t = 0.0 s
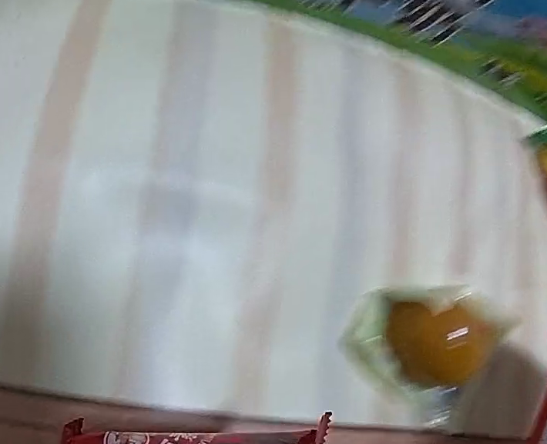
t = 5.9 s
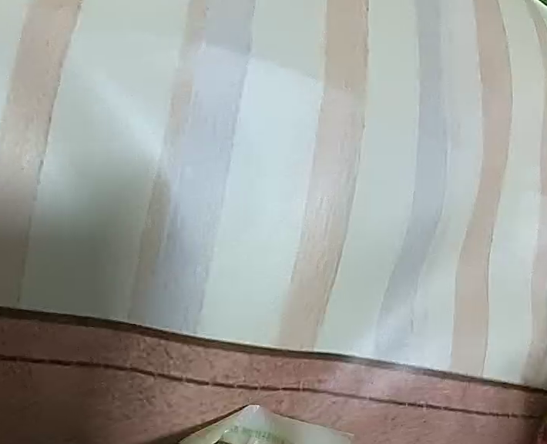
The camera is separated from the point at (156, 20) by 4 inches.
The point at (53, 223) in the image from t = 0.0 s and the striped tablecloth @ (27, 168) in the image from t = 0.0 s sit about 1 inch from each other.
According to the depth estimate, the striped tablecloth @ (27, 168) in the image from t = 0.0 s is 6 inches from the camera.
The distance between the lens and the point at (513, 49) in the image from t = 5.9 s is 6 inches.
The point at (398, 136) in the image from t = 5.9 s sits 5 inches from the camera.
